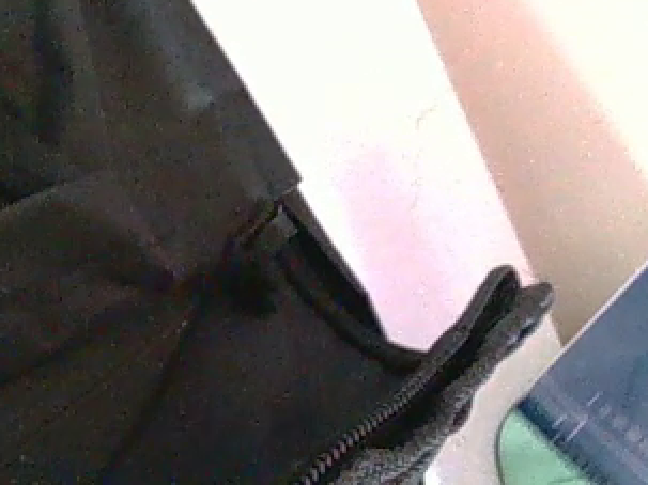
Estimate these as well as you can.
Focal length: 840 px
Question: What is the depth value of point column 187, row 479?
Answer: 255 millimetres.

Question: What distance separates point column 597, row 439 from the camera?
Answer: 263 millimetres.

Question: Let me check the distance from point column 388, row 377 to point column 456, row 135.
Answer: 277 millimetres.

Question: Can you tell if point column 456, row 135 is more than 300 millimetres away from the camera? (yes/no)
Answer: Yes.

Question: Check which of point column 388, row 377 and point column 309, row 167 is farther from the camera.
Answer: Point column 309, row 167.

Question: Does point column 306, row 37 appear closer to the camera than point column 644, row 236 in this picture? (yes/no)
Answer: Yes.

